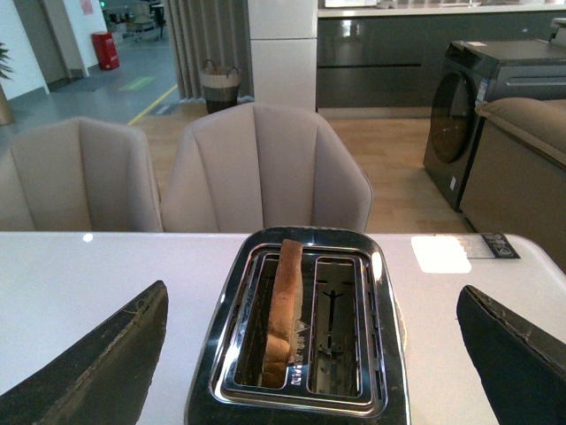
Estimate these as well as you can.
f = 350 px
The planar move that aligns the end effector with the bread is 6 mm left and 115 mm down.
